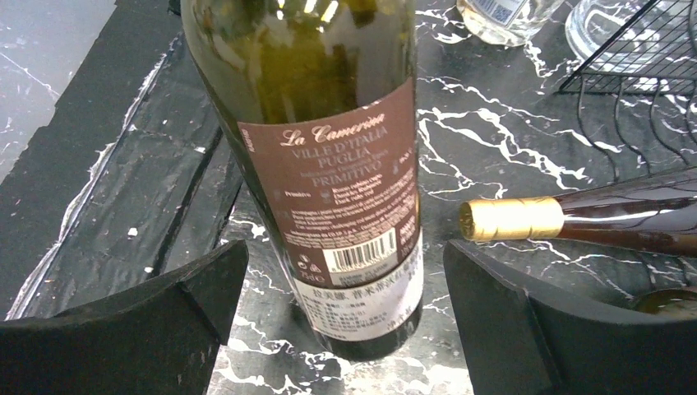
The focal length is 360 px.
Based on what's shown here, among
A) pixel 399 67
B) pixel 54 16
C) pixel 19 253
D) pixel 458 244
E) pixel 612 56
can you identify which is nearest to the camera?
pixel 399 67

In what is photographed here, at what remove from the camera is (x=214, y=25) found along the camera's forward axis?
0.092 meters

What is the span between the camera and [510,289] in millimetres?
89

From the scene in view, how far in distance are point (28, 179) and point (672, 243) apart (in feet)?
1.499

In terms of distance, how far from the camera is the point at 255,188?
126 mm

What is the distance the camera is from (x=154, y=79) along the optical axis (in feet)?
0.952

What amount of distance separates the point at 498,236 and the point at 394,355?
4.30 inches

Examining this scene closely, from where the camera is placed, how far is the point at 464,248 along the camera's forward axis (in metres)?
0.129

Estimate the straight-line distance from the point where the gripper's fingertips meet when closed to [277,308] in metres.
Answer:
0.123

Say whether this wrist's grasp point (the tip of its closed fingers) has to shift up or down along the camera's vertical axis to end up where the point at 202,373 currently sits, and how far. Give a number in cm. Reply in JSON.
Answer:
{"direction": "down", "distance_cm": 3.2}

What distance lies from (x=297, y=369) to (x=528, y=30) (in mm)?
353

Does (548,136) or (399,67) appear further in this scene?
(548,136)

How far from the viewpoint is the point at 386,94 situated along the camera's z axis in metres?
0.106

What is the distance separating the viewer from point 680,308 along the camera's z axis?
0.712 feet

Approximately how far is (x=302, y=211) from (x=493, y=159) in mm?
238

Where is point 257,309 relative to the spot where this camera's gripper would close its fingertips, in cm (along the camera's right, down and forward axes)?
(-6.1, 5.6, 9.6)

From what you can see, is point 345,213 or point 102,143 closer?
point 345,213

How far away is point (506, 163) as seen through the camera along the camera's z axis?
12.17 inches

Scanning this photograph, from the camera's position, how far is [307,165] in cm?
11.0

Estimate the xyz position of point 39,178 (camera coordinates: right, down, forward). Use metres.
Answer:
(-0.221, -0.016, 0.252)

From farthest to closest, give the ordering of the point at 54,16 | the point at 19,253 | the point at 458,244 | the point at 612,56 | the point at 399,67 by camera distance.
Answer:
the point at 612,56
the point at 54,16
the point at 19,253
the point at 458,244
the point at 399,67

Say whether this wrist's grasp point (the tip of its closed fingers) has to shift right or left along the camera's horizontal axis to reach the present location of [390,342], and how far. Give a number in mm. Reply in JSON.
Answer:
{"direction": "right", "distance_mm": 22}

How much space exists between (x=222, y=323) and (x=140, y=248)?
16.8 centimetres

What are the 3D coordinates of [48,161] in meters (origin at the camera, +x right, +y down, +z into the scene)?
(-0.219, -0.029, 0.256)

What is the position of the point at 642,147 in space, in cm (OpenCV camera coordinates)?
(27.7, -5.0, 33.3)

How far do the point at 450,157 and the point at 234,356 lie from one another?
0.225 m
